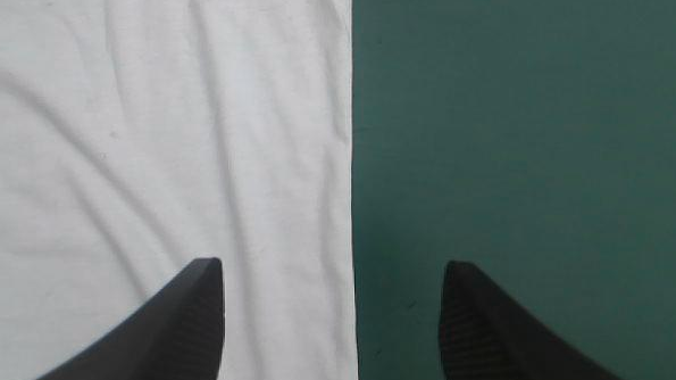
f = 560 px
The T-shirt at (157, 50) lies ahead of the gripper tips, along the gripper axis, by 23.6cm.
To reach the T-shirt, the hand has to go left.
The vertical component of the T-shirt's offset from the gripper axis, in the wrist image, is 1.0cm up.
